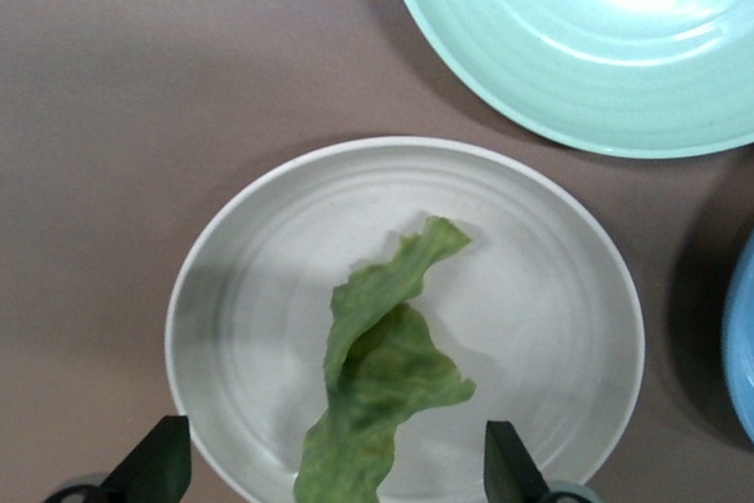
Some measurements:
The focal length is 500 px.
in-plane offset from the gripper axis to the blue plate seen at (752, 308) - Right by 167 millimetres / up by 37 millimetres
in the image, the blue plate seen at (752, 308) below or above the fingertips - Above
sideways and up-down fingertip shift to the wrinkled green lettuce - Right by 17 millimetres / up by 12 millimetres
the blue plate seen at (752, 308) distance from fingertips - 176 millimetres
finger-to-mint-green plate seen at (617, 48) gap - 168 millimetres
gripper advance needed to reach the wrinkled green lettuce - 37 millimetres
